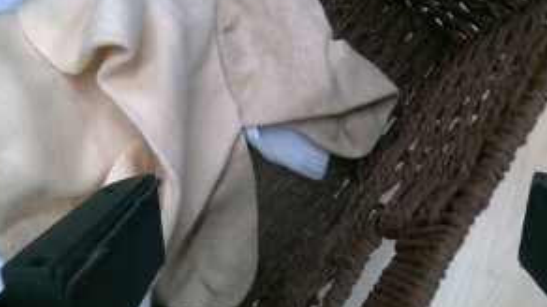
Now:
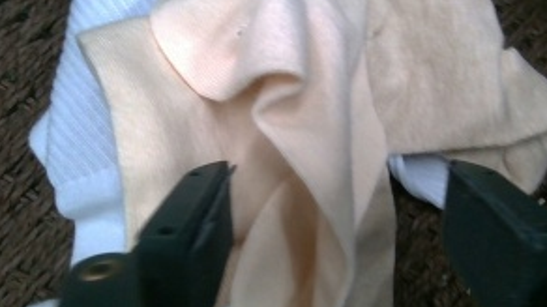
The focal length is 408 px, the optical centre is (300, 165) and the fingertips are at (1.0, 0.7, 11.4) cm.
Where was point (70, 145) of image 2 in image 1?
out of view
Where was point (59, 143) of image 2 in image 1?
out of view
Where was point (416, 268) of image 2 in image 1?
[279, 223]
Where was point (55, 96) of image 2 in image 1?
out of view
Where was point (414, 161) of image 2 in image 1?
[269, 133]
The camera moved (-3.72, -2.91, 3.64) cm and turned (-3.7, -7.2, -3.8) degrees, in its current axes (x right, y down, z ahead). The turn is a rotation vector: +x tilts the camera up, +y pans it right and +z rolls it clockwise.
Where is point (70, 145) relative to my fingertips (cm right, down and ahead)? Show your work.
In image 1: out of view, so can't triangulate
Depth by eye ≈ 13.9 cm
Right of the camera = (x − centre x) × depth ÷ focal length = (70 − 300) × 13.9 ÷ 408 = -7.8 cm
Down from the camera = (y − centre y) × depth ÷ focal length = (145 − 165) × 13.9 ÷ 408 = -0.7 cm
Offset = (right, down, depth) − fingertips = (-7.8, -0.7, 13.9) − (1.0, 0.7, 11.4) = (-8.8, -1.4, 2.5) cm
If I closed now, would that point be between the fingertips? no
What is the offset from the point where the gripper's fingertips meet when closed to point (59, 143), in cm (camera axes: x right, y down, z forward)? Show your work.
In image 1: out of view, so can't triangulate
Depth by eye ≈ 13.9 cm
Right of the camera = (x − centre x) × depth ÷ focal length = (59 − 300) × 13.9 ÷ 408 = -8.2 cm
Down from the camera = (y − centre y) × depth ÷ focal length = (143 − 165) × 13.9 ÷ 408 = -0.7 cm
Offset = (right, down, depth) − fingertips = (-8.2, -0.7, 13.9) − (1.0, 0.7, 11.4) = (-9.2, -1.4, 2.5) cm
If I closed now, would that point be between the fingertips? no
